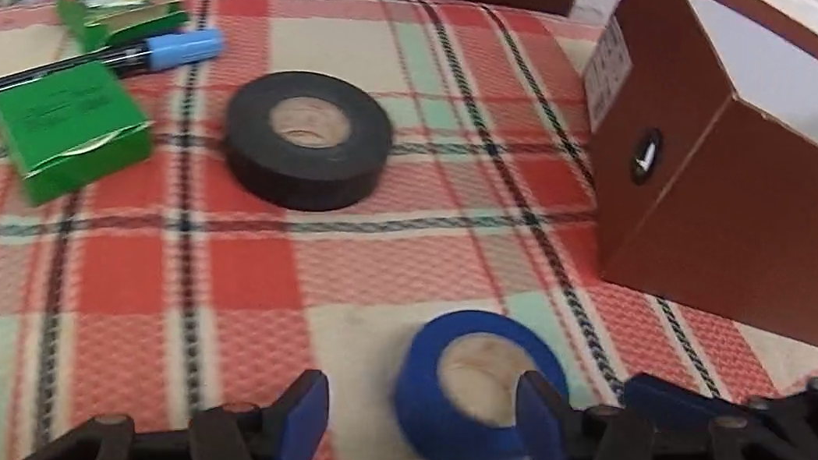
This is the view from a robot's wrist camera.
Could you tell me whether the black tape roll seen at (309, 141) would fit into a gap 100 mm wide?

Yes

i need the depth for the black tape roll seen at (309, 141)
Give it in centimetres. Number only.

23.2

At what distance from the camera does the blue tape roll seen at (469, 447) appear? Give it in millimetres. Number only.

156

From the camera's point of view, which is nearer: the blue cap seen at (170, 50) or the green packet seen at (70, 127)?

green packet

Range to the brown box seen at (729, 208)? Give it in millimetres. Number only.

197

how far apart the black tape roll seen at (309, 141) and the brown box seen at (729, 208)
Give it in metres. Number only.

0.168

